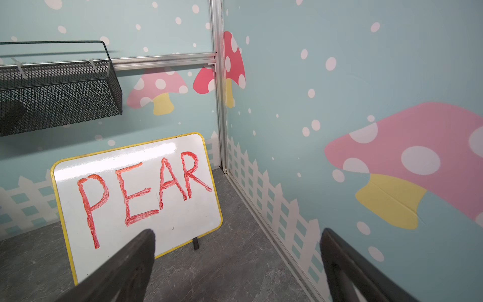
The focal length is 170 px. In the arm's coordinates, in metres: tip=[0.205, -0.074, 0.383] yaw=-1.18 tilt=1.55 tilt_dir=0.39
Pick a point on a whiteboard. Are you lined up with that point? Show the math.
Whiteboard: pixel (136, 188)
Where the gripper would land if lowered vertically: below the image
Gap right in the image ≈ -0.268 m
Gap up in the image ≈ 0.280 m
Image right, in the arm's axes = (cos(yaw), sin(yaw)) = (cos(-1.18), sin(-1.18)) = (0.381, -0.925)
Image up, in the arm's axes = (-sin(yaw), cos(yaw)) = (0.925, 0.381)
Move = gap right × image right + gap up × image up = -0.268 × (0.381, -0.925) + 0.280 × (0.925, 0.381) = (0.157, 0.355) m
Target = tip + move = (0.205, -0.074) + (0.157, 0.355) = (0.362, 0.281) m
Distance to move = √(0.157² + 0.355²) = 0.388 m
Lined up (within 0.02 m)? 0.388 ≥ 0.02, so no
